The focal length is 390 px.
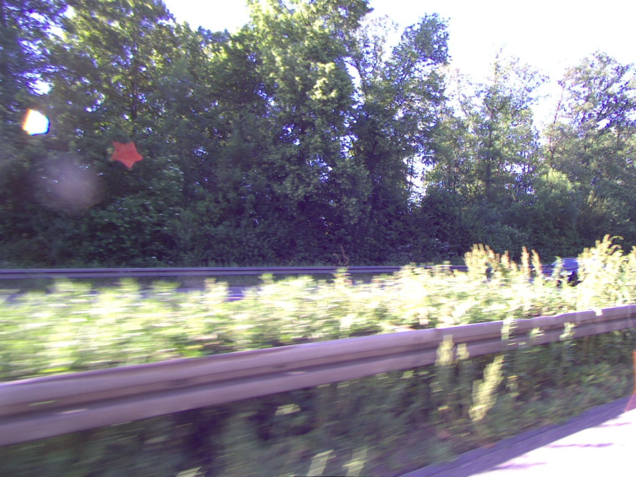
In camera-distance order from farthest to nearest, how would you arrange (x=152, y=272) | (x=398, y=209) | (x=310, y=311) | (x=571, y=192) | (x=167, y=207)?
(x=571, y=192), (x=398, y=209), (x=167, y=207), (x=152, y=272), (x=310, y=311)

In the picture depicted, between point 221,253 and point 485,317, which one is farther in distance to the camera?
point 221,253

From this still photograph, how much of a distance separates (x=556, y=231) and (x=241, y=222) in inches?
1113

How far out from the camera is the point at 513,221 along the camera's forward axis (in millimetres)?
35149

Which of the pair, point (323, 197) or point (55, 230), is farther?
point (323, 197)

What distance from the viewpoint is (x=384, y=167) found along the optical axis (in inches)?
1004

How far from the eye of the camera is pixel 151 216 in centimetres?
1794

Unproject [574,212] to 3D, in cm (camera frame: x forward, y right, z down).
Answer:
(3199, 2143, -204)

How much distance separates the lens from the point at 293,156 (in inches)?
823

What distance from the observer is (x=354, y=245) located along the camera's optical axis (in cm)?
2308

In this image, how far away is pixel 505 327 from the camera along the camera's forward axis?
362cm

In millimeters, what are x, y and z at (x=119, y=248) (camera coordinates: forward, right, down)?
(17603, -8792, 440)

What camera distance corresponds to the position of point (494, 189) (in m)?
41.7

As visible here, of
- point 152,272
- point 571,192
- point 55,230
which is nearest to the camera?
point 152,272

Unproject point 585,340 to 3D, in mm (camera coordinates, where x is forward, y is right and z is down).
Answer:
(4861, 3396, 1238)

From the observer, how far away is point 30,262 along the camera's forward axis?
629 inches

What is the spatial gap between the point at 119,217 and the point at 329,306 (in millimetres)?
16079

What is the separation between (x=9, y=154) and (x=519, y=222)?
32.9 metres

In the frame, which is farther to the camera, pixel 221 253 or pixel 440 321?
pixel 221 253

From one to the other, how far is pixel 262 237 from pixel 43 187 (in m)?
9.37

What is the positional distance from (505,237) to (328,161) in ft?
54.2

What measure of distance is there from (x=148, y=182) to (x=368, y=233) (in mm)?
12166

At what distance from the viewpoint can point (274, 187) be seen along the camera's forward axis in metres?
20.1
